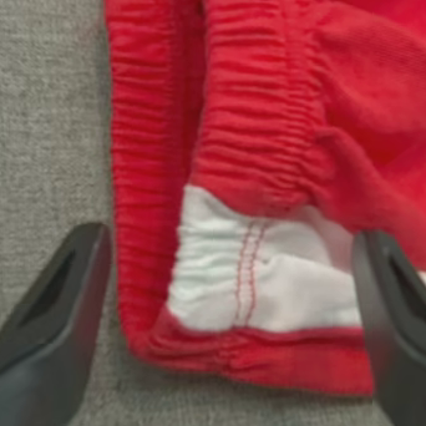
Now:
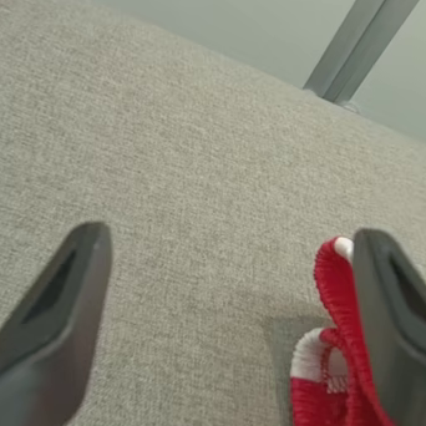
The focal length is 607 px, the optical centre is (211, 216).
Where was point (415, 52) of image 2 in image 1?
out of view
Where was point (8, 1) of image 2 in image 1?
out of view
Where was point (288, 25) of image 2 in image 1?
out of view
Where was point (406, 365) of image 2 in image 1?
on the gripper
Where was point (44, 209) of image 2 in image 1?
out of view
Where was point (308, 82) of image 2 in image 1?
out of view
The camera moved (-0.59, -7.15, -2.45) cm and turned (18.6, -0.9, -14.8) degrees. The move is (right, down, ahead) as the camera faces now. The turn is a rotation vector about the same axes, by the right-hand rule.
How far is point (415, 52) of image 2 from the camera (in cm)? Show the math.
In image 1: out of view, so can't triangulate
Depth ≈ 72.2 cm
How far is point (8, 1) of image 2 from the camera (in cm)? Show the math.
In image 1: out of view, so can't triangulate
Depth ≈ 32.4 cm
